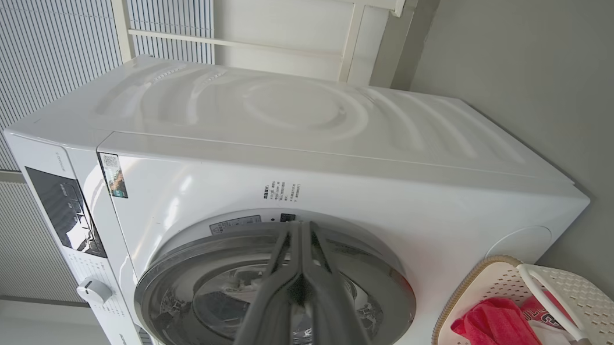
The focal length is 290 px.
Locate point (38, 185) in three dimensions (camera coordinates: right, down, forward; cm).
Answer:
(-36.8, 1.6, 36.4)

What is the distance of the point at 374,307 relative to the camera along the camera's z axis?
17.95 inches

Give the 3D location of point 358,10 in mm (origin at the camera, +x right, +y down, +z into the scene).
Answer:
(190, -599, 1138)

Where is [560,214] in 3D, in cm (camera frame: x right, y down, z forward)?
(37.9, 6.2, 42.9)

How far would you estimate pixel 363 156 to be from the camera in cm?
43.1

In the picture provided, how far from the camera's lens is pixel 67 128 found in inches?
14.67

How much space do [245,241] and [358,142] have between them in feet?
0.78

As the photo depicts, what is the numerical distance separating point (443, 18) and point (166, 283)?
1071 millimetres

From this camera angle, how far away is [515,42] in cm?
65.3

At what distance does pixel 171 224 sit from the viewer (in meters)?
0.40

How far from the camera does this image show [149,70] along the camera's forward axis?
62.1cm

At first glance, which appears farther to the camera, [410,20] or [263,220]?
[410,20]

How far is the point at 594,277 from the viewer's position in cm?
41.1

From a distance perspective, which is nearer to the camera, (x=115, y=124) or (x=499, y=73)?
(x=115, y=124)

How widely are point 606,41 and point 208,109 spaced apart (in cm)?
63.5

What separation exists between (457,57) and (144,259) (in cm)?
93.6

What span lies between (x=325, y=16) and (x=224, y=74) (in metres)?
0.69

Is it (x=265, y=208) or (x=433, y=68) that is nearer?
(x=265, y=208)

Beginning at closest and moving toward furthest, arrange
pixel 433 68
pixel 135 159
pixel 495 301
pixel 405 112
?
pixel 135 159, pixel 495 301, pixel 405 112, pixel 433 68

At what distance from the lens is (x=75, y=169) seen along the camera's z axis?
353 millimetres

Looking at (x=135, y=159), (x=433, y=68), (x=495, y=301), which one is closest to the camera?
(x=135, y=159)

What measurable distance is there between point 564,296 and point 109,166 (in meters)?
0.59

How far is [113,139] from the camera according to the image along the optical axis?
365 mm
